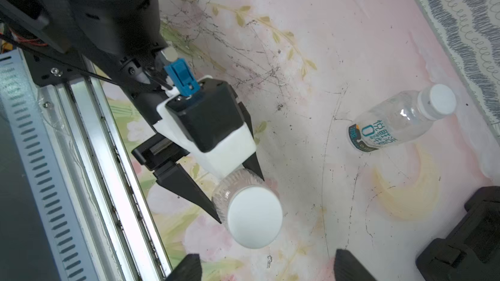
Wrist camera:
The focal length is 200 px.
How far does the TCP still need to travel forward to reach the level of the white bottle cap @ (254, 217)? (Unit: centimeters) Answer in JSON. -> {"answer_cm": 4.1}
